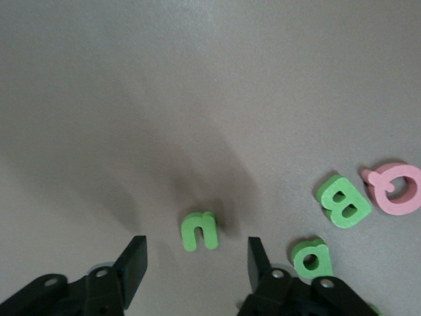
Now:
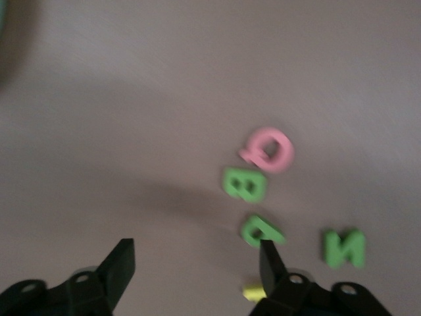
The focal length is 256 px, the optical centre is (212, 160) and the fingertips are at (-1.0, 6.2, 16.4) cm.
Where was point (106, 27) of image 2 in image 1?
out of view
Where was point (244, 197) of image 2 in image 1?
[334, 214]
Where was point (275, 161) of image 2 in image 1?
[395, 202]
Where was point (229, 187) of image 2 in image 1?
[326, 195]
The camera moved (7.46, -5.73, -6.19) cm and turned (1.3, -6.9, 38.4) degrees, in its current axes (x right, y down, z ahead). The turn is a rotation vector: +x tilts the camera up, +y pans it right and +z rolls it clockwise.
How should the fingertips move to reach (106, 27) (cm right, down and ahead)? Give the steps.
Same point in image 1: out of view, so can't triangulate
Depth ~ 19.7 cm
Right of the camera ~ -8.2 cm
Down from the camera ~ -10.4 cm
Offset = (right, down, depth) - fingertips = (-8.2, -10.4, 19.7) - (-1.0, 6.2, 16.4) = (-7.2, -16.6, 3.3) cm
Between the fingers? no
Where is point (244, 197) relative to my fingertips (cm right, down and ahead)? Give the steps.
Same point in image 1: (334, 214)
Lens distortion: small
Without the rotation = (334, 214) rotated by (-1.3, 6.9, -38.4) degrees = (382, 119)
Shift in x = 382 - 244 = 138 px
Pixels from centre = 382 - 212 = 170 px
Depth = (focal length * move right - pixels from centre * move ahead) / shift = (256 * 7.46 - 170 * (-6.19)) / 138 = (1909.76 - (-1052.3)) / 138 = 2962.06 / 138 = 21.5 cm
Right of the camera = (x - centre x) * depth / focal length = (244 - 212) * 21.5 / 256 = 2.7 cm
Down from the camera = (y - centre y) * depth / focal length = (197 - 160) * 21.5 / 256 = 3.1 cm
Offset = (right, down, depth) - fingertips = (2.7, 3.1, 21.5) - (-1.0, 6.2, 16.4) = (3.7, -3.1, 5.1) cm
Between the fingers? no
